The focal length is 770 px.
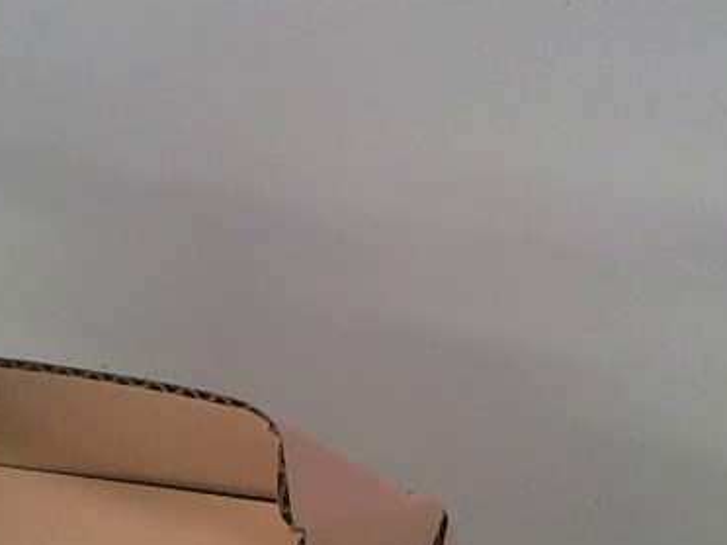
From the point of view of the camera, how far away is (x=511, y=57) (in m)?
0.363

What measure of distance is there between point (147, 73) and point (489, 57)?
0.629 ft

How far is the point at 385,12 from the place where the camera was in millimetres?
416

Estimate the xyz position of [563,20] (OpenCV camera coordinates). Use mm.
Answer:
(94, -118, 374)

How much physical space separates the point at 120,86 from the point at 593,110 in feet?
0.839

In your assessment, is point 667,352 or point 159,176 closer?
point 667,352

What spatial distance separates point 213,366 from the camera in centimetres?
27.8

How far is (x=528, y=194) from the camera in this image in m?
0.301

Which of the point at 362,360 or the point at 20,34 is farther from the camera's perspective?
the point at 20,34

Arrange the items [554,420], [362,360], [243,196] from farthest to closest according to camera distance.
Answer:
[243,196] → [362,360] → [554,420]

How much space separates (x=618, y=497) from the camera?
0.213 m

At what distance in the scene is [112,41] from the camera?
46.9cm

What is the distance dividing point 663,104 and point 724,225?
7.1 cm

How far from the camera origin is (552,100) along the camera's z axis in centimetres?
33.6

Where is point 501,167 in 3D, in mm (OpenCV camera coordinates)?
(55, -42, 316)

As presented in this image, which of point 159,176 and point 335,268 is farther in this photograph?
point 159,176

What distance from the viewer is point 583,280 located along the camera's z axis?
0.880 feet

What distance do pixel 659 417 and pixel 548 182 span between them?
110mm

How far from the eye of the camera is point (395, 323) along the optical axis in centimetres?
27.3

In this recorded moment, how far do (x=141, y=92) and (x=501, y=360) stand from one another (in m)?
0.268

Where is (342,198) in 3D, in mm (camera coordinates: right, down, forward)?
(-9, -31, 325)

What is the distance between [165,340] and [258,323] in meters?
0.038

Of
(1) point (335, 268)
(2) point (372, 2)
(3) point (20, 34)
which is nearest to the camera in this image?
(1) point (335, 268)
